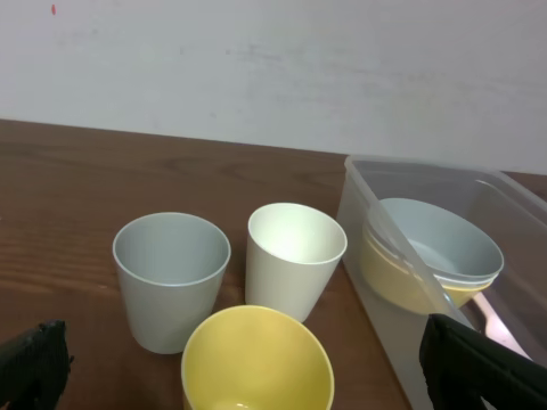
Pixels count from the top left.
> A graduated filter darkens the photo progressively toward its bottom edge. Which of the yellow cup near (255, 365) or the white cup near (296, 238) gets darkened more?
The yellow cup
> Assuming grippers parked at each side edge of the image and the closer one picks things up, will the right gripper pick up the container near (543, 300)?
Yes
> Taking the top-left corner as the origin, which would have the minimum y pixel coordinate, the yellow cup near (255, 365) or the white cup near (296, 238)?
The white cup
